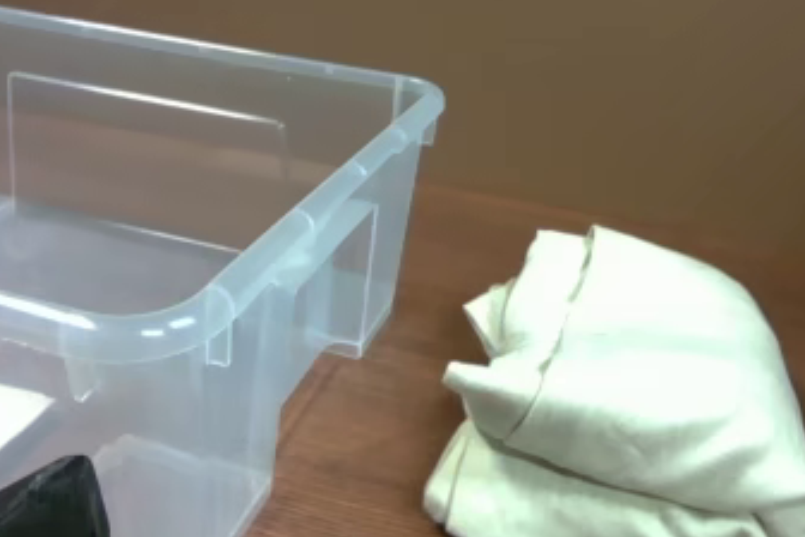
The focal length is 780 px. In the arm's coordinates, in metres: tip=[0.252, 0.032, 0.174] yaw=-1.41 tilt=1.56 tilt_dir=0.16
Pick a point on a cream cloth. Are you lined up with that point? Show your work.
Cream cloth: at (638, 411)
Where the gripper would land, going straight down: below the picture
Offset right in the picture ~ 0.070 m
Offset up in the picture ~ 0.176 m
Picture right, in the arm's axes = (cos(yaw), sin(yaw)) = (cos(-1.41), sin(-1.41)) = (0.160, -0.987)
Picture up, in the arm's axes = (-sin(yaw), cos(yaw)) = (0.987, 0.160)
Move = offset right * picture right + offset up * picture up = 0.070 * (0.160, -0.987) + 0.176 * (0.987, 0.160) = (0.185, -0.041) m
New position = tip + move = (0.252, 0.032) + (0.185, -0.041) = (0.437, -0.009) m
Distance to move = sqrt(0.185**2 + (-0.041)**2) = 0.189 m
Lined up (within 0.02 m)? 0.189 >= 0.02, so no
